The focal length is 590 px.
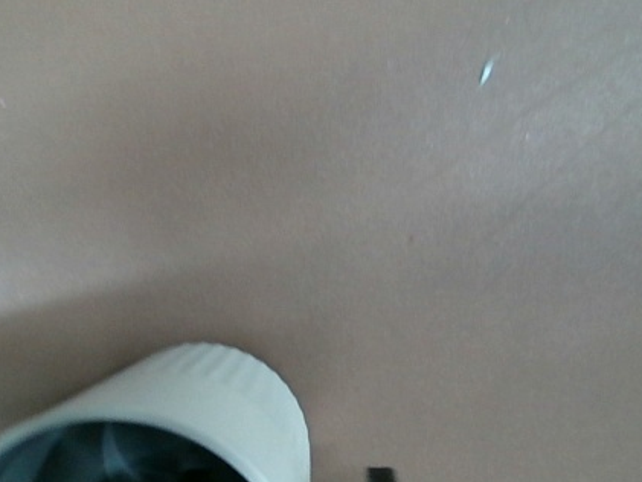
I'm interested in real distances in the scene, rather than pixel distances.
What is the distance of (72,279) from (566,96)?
0.183 metres

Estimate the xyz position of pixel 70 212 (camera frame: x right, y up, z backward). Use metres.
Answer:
(-0.086, 0.009, -0.205)

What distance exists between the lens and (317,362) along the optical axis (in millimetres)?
207

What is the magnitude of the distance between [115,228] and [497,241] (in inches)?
5.24

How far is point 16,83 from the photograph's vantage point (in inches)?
8.05

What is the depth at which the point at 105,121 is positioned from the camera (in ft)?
0.671

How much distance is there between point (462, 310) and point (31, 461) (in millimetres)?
143

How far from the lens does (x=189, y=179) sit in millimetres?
205

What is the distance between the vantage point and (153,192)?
8.07 inches

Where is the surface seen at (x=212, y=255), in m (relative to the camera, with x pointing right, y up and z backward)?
(-0.037, -0.005, -0.205)

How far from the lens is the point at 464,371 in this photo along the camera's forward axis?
8.16 inches

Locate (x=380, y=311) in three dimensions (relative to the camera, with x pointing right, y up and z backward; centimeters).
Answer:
(2.1, -2.5, -20.7)

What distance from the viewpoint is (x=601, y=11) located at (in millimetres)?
206

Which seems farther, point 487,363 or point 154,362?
point 487,363

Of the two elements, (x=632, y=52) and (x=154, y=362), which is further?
(x=632, y=52)

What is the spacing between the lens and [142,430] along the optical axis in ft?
0.638

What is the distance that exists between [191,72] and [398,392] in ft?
0.434

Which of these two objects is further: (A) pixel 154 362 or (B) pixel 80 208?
(B) pixel 80 208

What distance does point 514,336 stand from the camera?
0.207 metres

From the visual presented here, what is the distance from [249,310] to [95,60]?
0.100 metres

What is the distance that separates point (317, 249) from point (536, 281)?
78mm
